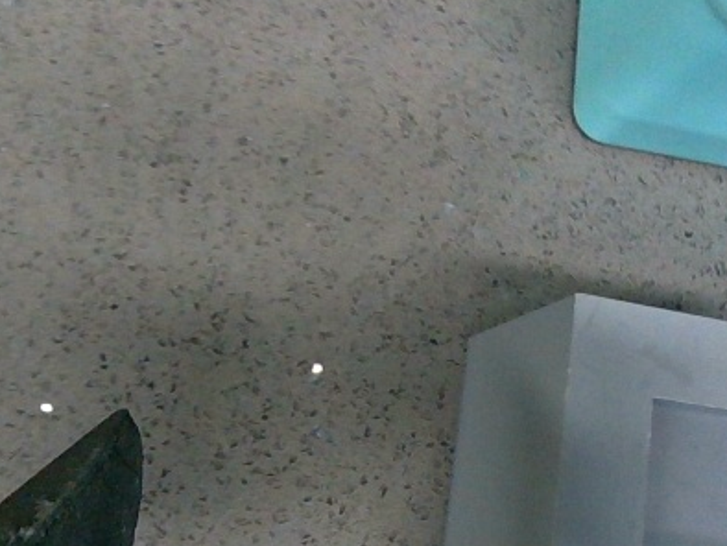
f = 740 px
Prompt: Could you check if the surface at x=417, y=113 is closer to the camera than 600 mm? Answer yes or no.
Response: Yes

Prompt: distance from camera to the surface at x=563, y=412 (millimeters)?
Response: 153 mm

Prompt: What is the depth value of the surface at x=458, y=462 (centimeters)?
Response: 21.9 cm

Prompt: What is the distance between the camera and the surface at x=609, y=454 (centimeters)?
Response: 15.2 cm

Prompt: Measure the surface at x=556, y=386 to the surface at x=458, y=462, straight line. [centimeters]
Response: 6.9 cm

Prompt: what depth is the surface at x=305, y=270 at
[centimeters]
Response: 23.1 cm

